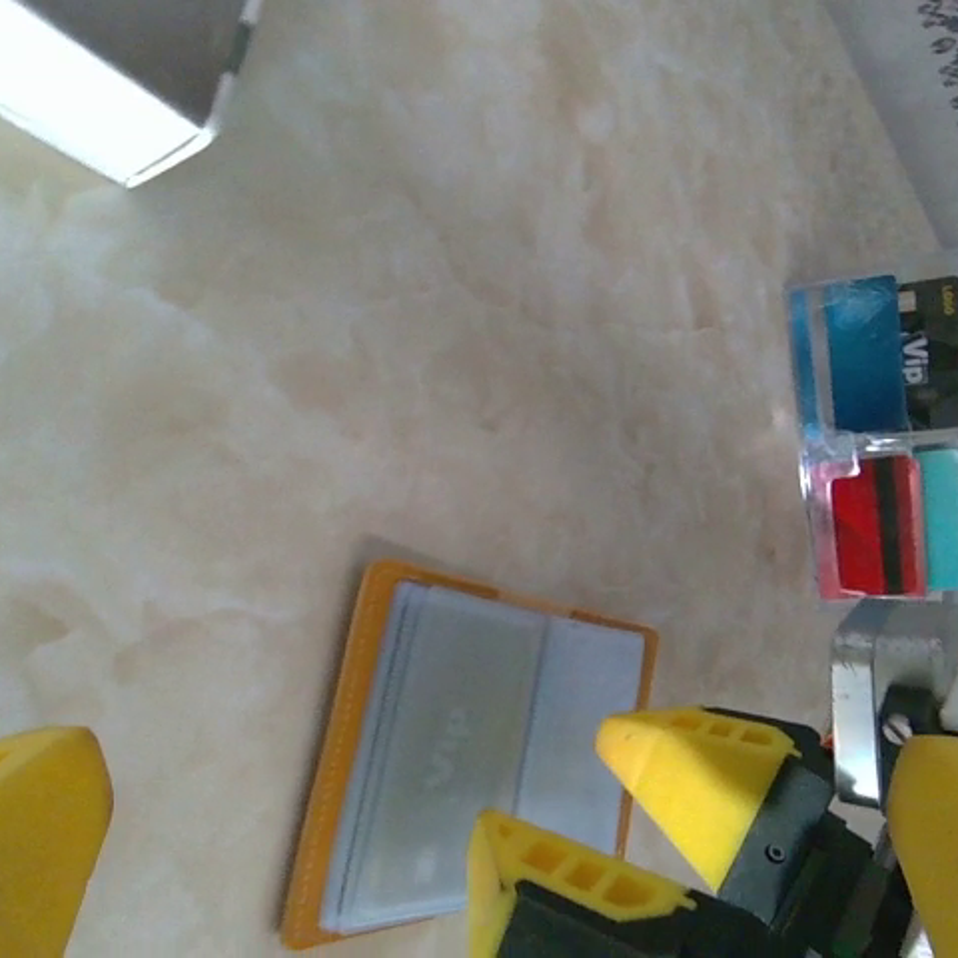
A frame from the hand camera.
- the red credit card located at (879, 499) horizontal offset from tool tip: right 22.1 centimeters
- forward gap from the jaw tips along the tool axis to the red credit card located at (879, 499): 33.6 centimeters
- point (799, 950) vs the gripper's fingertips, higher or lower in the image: lower
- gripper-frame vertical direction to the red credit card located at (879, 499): down
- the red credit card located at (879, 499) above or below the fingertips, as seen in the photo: above
